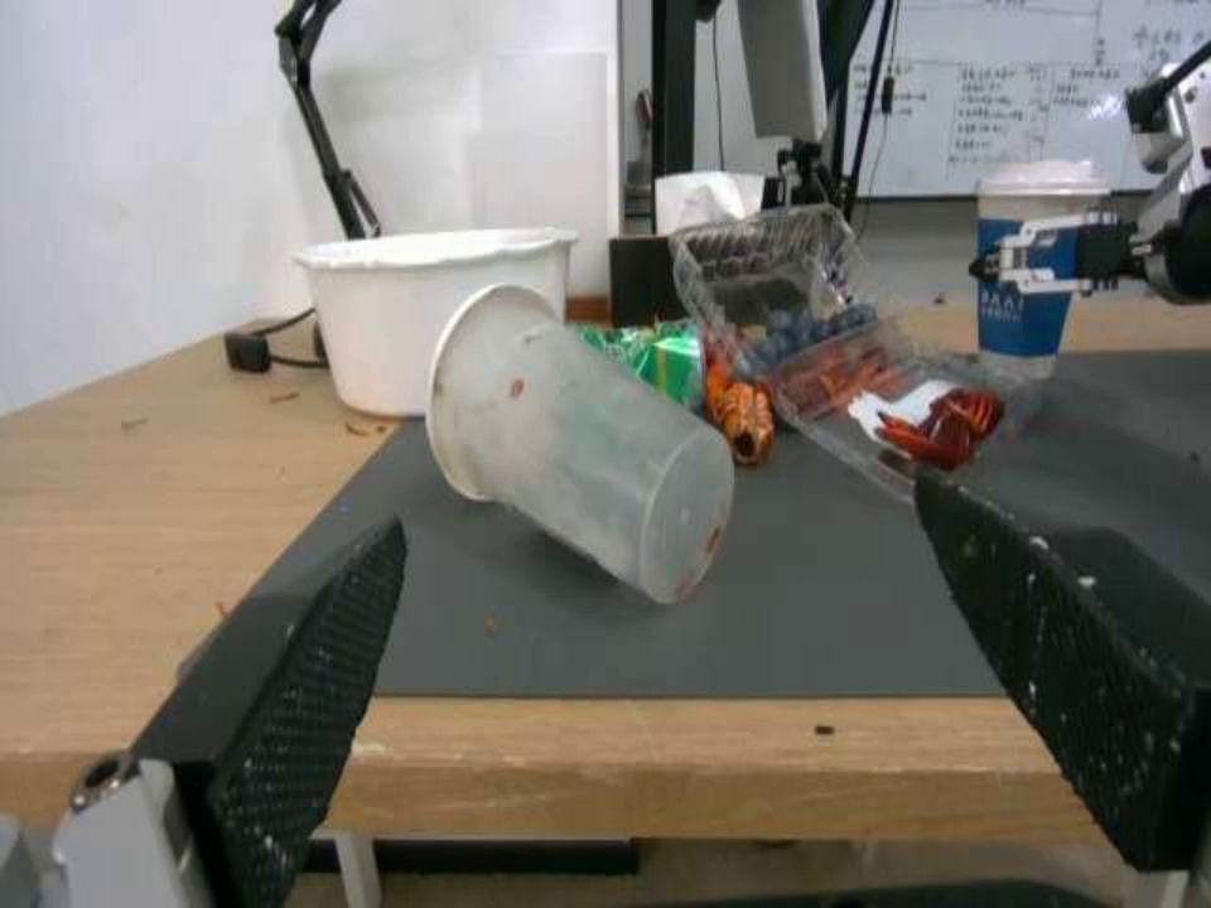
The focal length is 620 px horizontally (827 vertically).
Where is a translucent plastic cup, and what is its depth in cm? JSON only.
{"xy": [540, 426], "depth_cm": 26.2}
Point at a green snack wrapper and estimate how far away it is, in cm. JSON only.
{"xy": [662, 355], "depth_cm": 40.4}
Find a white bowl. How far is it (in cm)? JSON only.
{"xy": [389, 291], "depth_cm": 41.9}
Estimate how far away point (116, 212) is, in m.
0.803
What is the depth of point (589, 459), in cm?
24.6
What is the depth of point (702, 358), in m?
0.407
